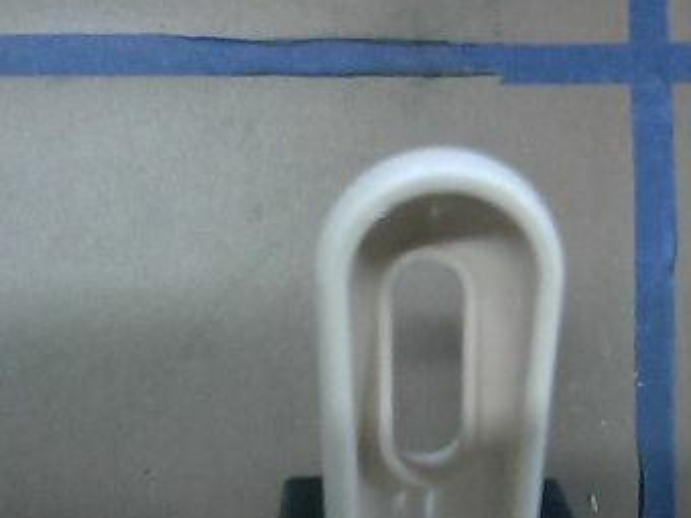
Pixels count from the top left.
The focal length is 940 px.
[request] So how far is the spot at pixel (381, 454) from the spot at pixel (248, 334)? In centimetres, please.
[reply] 9.3
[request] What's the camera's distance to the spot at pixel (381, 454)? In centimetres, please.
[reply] 15.1
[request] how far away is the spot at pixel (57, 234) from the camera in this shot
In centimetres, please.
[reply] 24.0
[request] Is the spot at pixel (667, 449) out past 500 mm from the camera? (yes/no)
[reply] No.
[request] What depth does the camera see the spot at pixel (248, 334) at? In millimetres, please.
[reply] 238
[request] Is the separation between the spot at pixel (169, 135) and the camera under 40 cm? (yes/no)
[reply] Yes.
